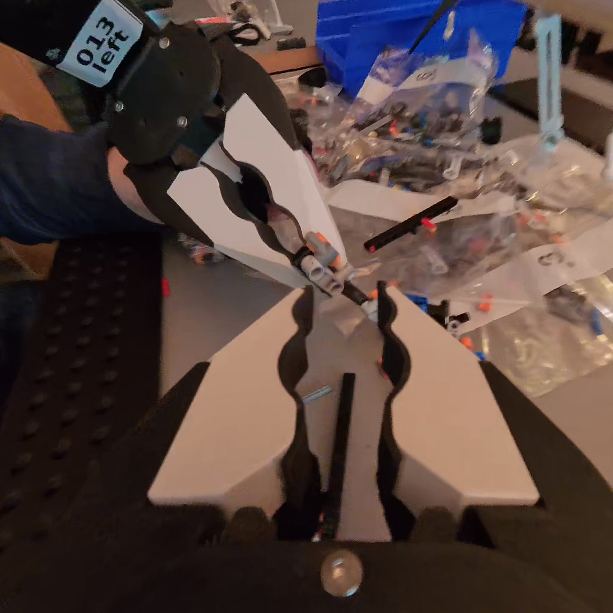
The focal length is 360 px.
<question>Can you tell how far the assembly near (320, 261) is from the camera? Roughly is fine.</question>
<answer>15 centimetres</answer>
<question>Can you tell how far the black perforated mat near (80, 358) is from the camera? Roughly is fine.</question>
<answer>28 centimetres</answer>
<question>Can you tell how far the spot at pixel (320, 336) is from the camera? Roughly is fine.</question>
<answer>28 centimetres</answer>
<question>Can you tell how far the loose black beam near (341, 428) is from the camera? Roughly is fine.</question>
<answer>22 centimetres</answer>
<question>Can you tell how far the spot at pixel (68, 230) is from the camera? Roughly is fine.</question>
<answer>38 centimetres</answer>
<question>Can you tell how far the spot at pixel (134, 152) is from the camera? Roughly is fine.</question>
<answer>20 centimetres</answer>
